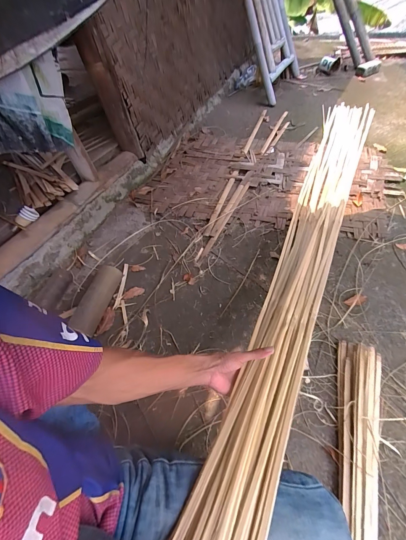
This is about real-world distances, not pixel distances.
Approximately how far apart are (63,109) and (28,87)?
12.1cm

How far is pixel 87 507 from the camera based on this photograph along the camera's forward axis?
33.9 cm

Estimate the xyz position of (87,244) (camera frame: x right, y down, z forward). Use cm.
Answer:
(-46.9, -10.6, 110.6)

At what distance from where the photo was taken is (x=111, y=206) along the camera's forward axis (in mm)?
1229

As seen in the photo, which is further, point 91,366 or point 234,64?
point 234,64

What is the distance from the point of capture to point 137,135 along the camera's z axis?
1.234m

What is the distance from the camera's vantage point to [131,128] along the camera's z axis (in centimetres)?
120.9

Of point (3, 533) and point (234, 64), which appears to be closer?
point (3, 533)

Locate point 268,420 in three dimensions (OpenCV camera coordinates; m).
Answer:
(0.114, 0.262, 0.467)

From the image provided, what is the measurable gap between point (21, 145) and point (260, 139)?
1151 mm

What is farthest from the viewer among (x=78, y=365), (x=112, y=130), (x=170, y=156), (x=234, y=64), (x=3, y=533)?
(x=234, y=64)

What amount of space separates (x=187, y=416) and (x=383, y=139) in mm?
1640

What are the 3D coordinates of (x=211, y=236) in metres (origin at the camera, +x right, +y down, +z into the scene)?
(0.036, -0.140, 1.084)

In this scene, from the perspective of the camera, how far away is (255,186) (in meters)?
1.241

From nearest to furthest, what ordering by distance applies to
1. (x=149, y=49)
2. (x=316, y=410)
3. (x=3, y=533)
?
(x=3, y=533) → (x=316, y=410) → (x=149, y=49)

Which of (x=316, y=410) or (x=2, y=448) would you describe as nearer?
(x=2, y=448)

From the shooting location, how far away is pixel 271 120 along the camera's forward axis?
162.0 cm

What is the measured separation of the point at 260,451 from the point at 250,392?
0.093 meters

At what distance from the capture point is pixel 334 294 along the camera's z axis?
0.865 metres

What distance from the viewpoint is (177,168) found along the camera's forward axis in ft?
4.604

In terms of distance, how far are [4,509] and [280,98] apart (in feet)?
7.391

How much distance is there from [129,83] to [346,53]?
1.978 meters

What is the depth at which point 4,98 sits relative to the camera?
71.2cm
